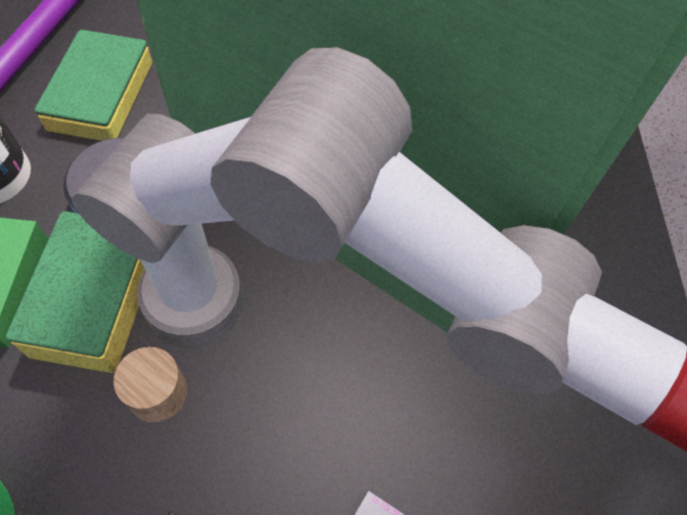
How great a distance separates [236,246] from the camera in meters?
0.527

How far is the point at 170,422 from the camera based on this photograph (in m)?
0.454

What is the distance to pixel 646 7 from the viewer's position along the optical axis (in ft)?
0.723

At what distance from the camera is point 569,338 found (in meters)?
0.298

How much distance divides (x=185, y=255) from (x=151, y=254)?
0.143 ft

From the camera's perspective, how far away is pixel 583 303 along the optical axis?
0.994 ft

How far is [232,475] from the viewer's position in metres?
0.439

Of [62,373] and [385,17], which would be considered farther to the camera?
[62,373]

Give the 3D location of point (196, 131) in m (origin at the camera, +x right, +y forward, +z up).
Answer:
(-0.119, 0.509, 0.102)

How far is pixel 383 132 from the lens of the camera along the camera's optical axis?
0.241m

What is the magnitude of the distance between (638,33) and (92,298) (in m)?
0.381

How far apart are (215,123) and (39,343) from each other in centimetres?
20.4

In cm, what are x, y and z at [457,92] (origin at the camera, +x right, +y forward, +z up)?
(5.4, 30.3, 7.8)

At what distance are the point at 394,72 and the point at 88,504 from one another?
346 millimetres

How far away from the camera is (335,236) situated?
231mm
